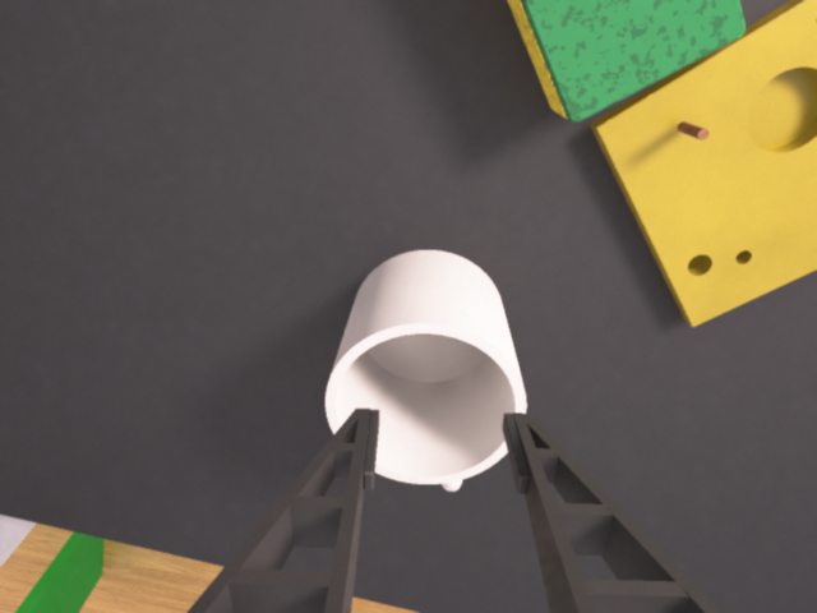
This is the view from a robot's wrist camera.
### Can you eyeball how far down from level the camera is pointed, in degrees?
63

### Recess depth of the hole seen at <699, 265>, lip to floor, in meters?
0.01

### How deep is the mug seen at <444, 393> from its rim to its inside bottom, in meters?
0.08

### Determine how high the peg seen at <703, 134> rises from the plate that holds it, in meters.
0.02

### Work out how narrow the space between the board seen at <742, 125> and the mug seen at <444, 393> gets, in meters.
0.08

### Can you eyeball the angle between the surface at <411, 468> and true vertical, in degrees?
0

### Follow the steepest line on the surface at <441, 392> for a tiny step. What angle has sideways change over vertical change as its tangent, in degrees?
1

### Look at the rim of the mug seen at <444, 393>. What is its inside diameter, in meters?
0.08

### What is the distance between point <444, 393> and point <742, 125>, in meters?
0.20

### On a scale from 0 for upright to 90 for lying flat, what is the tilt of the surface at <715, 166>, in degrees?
90

